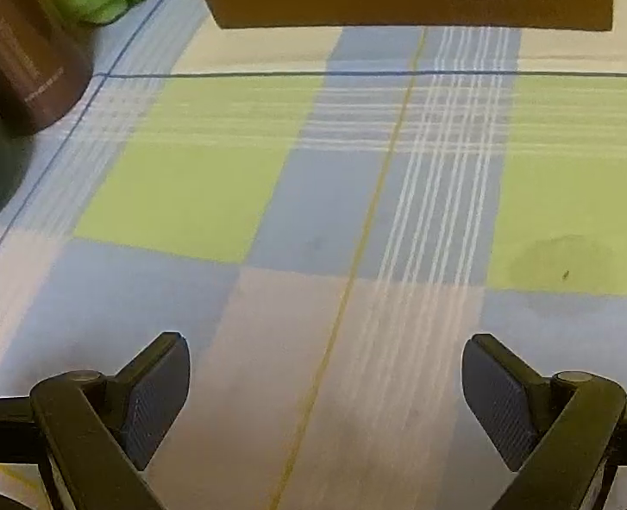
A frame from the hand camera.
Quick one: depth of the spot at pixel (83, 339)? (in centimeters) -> Around 39.8 centimeters
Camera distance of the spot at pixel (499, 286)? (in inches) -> Around 13.4 inches
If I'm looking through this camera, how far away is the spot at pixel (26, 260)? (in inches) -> Around 17.9 inches
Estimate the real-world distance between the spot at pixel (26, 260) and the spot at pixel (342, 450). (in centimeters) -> Around 28.6 centimeters
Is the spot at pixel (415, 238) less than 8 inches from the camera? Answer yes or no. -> No
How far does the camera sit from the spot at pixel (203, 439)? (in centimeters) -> Around 33.6 centimeters
